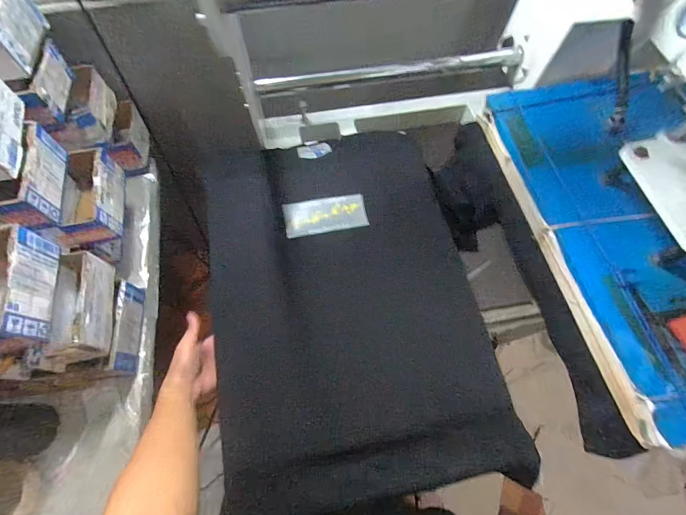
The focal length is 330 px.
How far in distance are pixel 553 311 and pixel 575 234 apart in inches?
5.26

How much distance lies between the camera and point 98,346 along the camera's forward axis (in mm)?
509

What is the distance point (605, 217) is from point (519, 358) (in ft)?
3.050

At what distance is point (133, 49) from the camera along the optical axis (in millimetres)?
714

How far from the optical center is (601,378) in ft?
1.580

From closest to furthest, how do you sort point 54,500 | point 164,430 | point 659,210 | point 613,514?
point 164,430 < point 659,210 < point 54,500 < point 613,514

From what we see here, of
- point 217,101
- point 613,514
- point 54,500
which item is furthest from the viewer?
point 613,514

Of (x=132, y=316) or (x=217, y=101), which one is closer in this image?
(x=132, y=316)

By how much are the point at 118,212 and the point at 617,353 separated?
0.841 m

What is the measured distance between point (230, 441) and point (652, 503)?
153.8 centimetres

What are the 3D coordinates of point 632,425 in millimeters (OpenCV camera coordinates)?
(392, 227, 444)

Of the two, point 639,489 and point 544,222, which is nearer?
point 544,222

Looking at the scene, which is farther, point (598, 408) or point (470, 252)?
point (470, 252)

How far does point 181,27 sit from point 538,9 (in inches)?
29.71

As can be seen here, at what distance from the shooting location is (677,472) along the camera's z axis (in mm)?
1144

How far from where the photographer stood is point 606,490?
3.833 feet

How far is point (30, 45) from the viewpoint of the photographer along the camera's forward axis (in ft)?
1.788

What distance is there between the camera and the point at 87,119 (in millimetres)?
635

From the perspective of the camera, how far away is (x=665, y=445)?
0.404 m

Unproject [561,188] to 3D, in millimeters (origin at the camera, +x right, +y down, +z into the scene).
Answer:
(362, -114, 543)

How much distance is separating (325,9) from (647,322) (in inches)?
36.25

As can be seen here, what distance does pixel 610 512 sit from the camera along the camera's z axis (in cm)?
115.7

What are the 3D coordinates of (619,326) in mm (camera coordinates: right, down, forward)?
(390, 97, 463)
